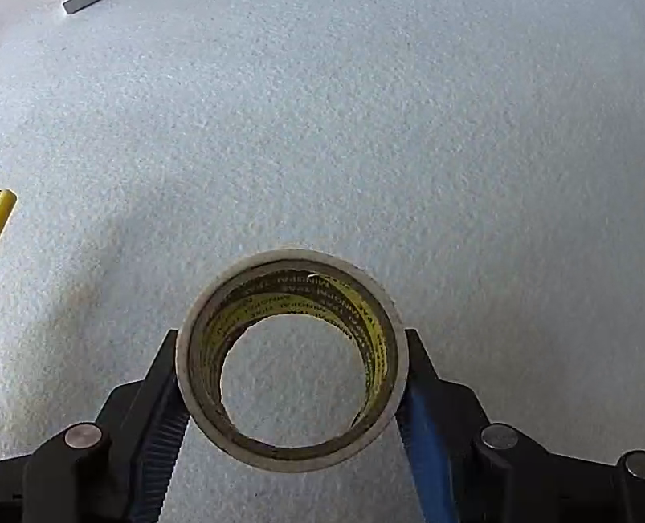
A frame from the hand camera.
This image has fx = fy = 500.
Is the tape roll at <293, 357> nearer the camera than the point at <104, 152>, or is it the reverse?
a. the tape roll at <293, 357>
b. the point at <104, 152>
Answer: a. the tape roll at <293, 357>
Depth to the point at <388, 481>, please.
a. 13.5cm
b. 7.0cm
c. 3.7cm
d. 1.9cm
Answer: a. 13.5cm
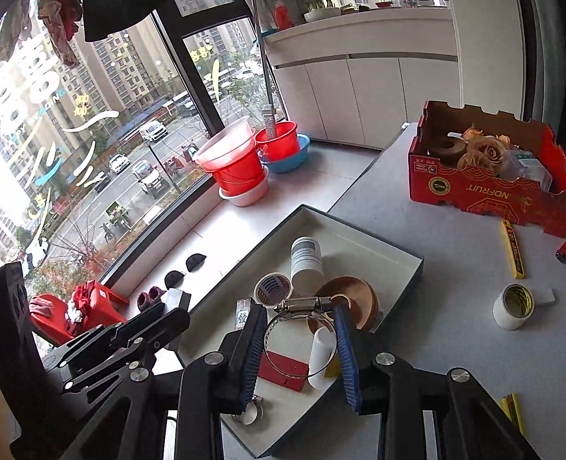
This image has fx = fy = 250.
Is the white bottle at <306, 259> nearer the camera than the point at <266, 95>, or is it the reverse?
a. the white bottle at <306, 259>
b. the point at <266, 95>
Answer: a. the white bottle at <306, 259>
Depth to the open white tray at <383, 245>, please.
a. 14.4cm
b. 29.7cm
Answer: b. 29.7cm
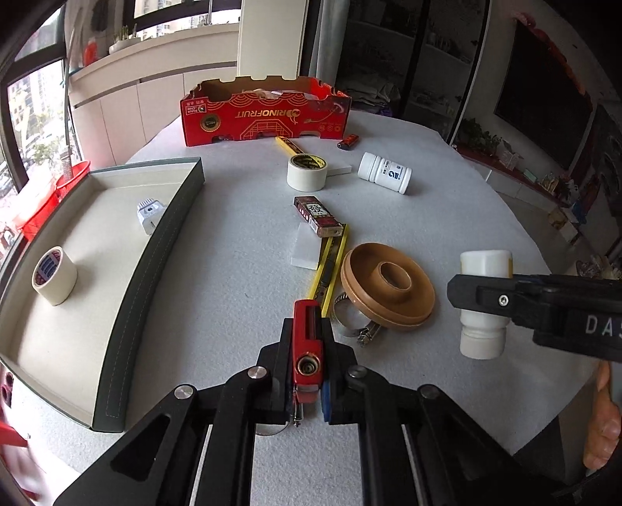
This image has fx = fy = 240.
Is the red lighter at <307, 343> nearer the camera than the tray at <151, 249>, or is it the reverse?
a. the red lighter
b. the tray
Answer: a. the red lighter
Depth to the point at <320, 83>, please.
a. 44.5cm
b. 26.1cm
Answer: a. 44.5cm
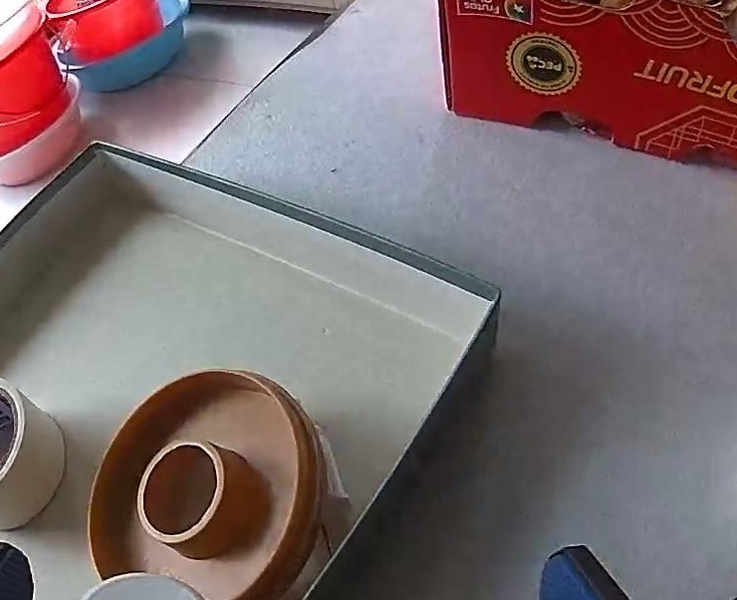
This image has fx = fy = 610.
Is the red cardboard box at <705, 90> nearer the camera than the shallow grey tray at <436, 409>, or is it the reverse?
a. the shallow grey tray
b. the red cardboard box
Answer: a. the shallow grey tray
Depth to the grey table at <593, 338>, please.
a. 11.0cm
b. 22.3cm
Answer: b. 22.3cm
